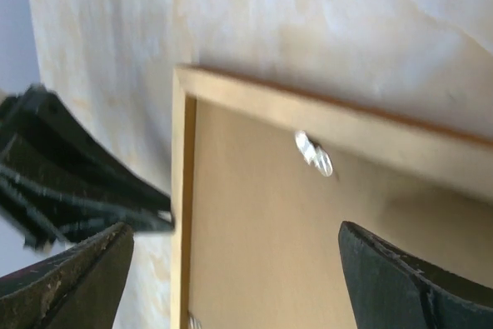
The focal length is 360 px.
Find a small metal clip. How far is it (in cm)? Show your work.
Position in the image: (314, 155)
Edge pixels: (295, 136), (332, 173)
Size in the image = sqrt((332 - 295)**2 + (173 - 136)**2) = 52 px
Real size ~ 2.7 cm
Distance from the camera = focal length * real size / size in the image = 360 * 2.7 / 52 = 18.7 cm
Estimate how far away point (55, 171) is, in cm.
22.7
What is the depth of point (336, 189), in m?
0.172
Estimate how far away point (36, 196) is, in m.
0.235
